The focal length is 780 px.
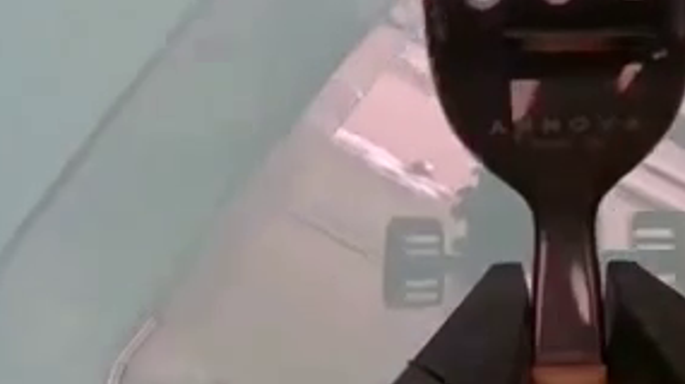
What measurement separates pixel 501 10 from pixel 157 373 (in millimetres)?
210

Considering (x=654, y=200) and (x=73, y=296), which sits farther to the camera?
(x=73, y=296)

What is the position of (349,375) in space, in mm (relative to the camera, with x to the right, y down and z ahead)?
(3, 58, 249)

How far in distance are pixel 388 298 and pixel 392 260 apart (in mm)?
12

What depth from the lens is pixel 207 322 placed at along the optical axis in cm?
26.3

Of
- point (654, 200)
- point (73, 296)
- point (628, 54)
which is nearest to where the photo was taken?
point (628, 54)

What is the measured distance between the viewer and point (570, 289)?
0.09 meters

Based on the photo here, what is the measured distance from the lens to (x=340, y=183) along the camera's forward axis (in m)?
0.25

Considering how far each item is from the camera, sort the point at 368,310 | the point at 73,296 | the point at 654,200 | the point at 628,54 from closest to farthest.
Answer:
1. the point at 628,54
2. the point at 654,200
3. the point at 368,310
4. the point at 73,296

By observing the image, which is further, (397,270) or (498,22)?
(397,270)

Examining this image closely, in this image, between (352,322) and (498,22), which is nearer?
(498,22)

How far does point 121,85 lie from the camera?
0.895 feet

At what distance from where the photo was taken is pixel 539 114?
90 millimetres

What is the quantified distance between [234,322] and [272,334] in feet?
0.04

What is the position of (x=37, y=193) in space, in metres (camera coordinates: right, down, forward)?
(-0.099, 0.000, 0.279)

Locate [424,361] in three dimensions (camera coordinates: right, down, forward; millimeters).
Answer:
(8, 17, 76)

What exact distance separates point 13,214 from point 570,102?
0.23 m

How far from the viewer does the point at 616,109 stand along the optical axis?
0.291 ft

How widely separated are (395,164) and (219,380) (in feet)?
0.29

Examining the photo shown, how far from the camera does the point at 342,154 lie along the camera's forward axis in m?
0.25

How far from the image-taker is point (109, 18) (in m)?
0.27

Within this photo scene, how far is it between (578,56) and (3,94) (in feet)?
0.79

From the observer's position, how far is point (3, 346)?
0.28 meters
